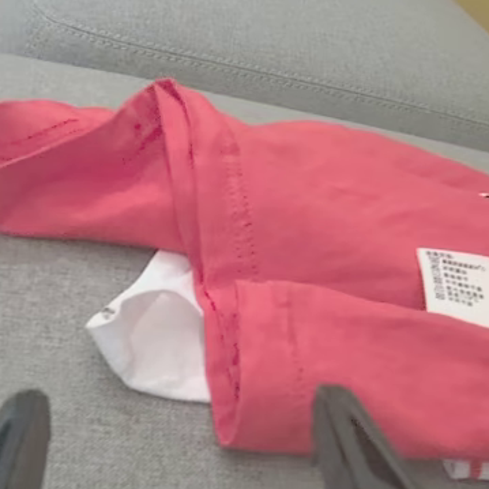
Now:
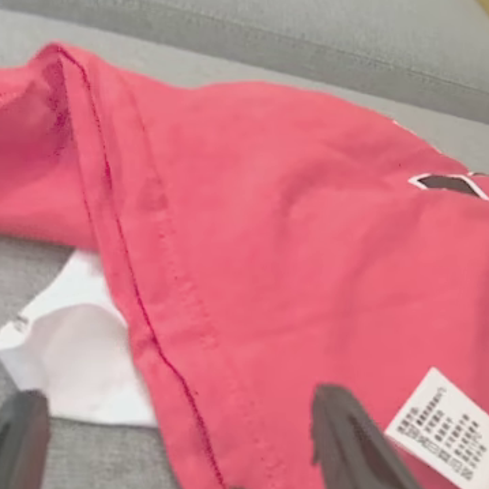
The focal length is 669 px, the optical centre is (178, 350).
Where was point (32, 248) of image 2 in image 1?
[120, 256]
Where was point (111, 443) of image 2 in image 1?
[200, 419]
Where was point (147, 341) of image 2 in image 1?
[227, 334]
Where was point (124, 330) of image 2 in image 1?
[202, 322]
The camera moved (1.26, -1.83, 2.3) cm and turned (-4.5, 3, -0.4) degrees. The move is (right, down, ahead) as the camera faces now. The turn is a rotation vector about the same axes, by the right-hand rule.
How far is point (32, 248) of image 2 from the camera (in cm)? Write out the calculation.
Match in image 1: (120, 256)
Lens distortion: small
Corrected for the turn = (120, 256) rotated by (4.5, -3, 0.4) degrees = (84, 200)
Disparity in x = 84 - 32 = 52 px
Pixels from centre = 84 - 178 = -94 px
Depth = (focal length · move right - pixels from centre · move ahead) / disparity = (669 · 1.26 - (-94) · 2.3) / 52 = (842.94 - (-216.2)) / 52 = 1059.14 / 52 = 20.4 cm
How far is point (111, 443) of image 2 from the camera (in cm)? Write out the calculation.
Match in image 1: (200, 419)
Lens distortion: small
Corrected for the turn = (200, 419) rotated by (4.5, -3, 0.4) degrees = (165, 366)
Disparity in y = 366 - 443 = -77 px
Pixels from centre = 366 - 350 = 16 px
Depth = (focal length · move down - pixels from centre · move ahead) / disparity = (669 · (-1.83) - 16 · 2.3) / (-77) = (-1224.27 - 36.8) / (-77) = -1261.07 / (-77) = 16.4 cm
